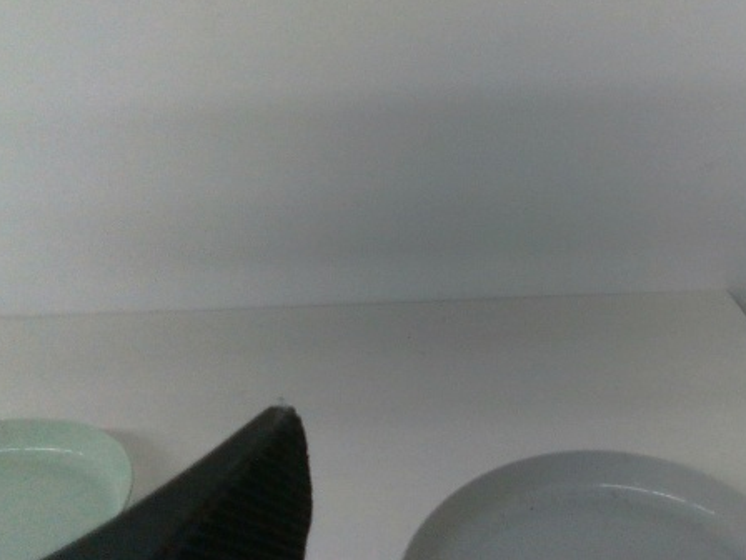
Homework: given the wrist camera view, must the robot's hand move up or down to point directly at the mint bowl located at (40, 474)? Return JSON.
Answer: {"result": "down"}
Homework: given the wrist camera view, must the robot's hand move up or down to point directly at the grey bowl located at (581, 505)? Return JSON.
Answer: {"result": "down"}
Forward distance along the gripper's axis, fingertips to the mint bowl located at (40, 474) in millimeters? Return JSON.
Answer: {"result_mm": 264}
Give me the side offset to the grey bowl located at (581, 505), measured from the fingertips. (Unit: millimeters) Return JSON. Count left as positive.
Answer: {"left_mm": -39}
Along the approach vector, what's the offset from the TCP to the grey bowl located at (581, 505) in millimeters? Return JSON.
Answer: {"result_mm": 230}
